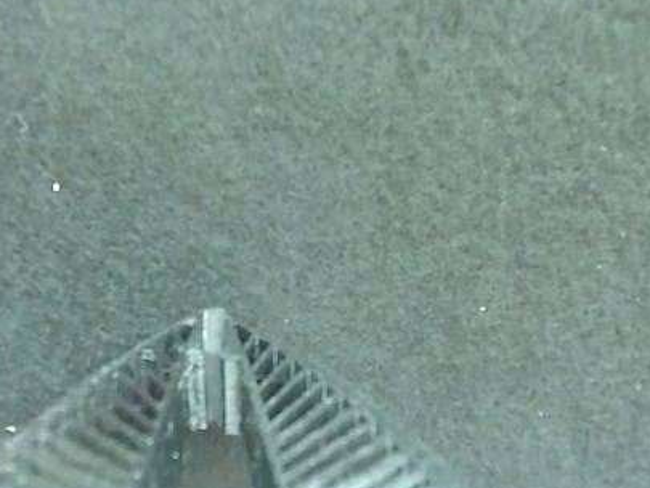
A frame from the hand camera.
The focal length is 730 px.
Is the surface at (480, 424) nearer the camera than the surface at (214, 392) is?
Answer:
no
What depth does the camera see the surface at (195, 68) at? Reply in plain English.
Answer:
I'd estimate 15.3 cm.
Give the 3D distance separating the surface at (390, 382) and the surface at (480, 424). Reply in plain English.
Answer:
approx 2.3 cm
